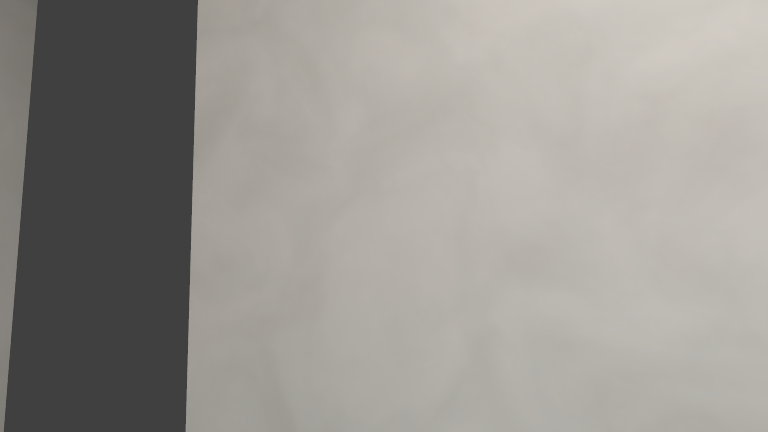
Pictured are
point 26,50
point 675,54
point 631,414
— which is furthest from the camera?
point 26,50

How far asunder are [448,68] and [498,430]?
0.914 m

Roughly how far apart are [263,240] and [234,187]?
18.9cm

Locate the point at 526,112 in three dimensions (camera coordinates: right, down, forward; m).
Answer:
(0.357, -0.259, 1.275)

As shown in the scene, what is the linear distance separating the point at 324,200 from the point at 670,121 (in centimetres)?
87.5

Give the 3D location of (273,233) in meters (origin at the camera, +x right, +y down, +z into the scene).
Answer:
(-0.312, 0.049, 1.438)

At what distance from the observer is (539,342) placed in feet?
3.916

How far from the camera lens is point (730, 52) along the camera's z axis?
1157 mm

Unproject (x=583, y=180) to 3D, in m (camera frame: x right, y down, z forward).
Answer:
(0.476, -0.085, 1.213)

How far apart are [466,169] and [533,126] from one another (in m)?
0.195

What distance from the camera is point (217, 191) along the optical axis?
59.53 inches

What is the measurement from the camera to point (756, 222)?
109.8cm

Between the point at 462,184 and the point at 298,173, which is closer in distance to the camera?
the point at 462,184

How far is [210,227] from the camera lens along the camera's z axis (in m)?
1.502

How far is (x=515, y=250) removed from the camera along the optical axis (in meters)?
1.238

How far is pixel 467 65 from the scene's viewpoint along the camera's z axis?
4.385ft

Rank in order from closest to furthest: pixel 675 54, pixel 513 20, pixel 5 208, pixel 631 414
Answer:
1. pixel 631 414
2. pixel 675 54
3. pixel 513 20
4. pixel 5 208

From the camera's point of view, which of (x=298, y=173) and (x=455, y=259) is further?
(x=298, y=173)

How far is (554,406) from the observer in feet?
3.825

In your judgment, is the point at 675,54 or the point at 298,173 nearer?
the point at 675,54

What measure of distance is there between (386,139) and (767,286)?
0.929 metres

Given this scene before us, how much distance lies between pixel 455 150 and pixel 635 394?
2.299ft

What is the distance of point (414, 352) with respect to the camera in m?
1.276
